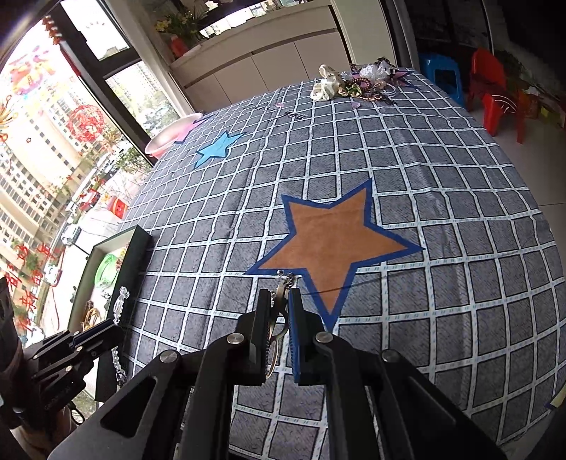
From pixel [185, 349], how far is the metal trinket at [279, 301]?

Around 140 millimetres, point to point.

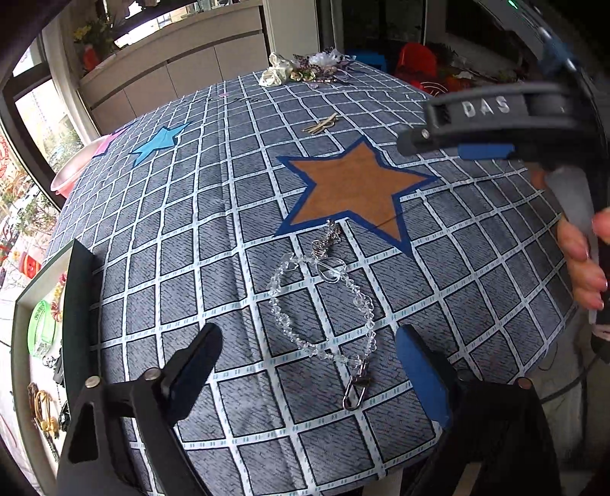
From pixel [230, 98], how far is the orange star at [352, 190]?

Around 353 millimetres, point to point.

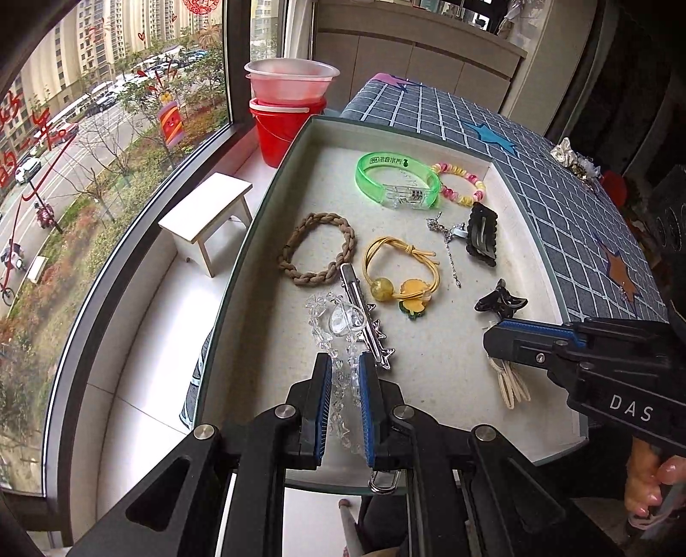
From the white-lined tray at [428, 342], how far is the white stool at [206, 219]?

Around 710 millimetres, point to point.

